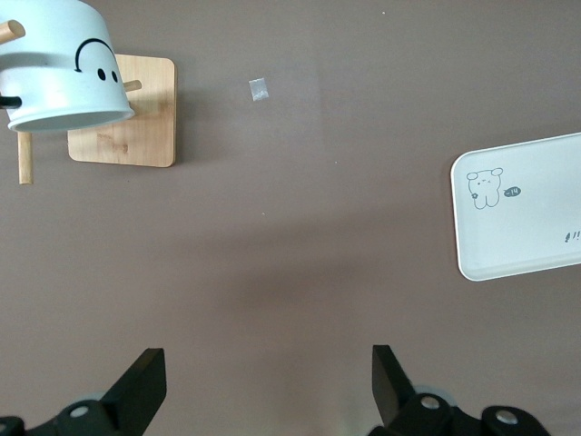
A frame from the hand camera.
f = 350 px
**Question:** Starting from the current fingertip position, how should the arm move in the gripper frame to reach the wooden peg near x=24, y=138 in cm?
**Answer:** In gripper coordinates, the offset from the fingertips to the wooden peg near x=24, y=138 is 23.3 centimeters to the left, 12.4 centimeters up and 16.3 centimeters forward.

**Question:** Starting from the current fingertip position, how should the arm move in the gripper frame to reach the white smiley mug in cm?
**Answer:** In gripper coordinates, the offset from the fingertips to the white smiley mug is 16.4 centimeters to the left, 16.6 centimeters up and 11.0 centimeters forward.

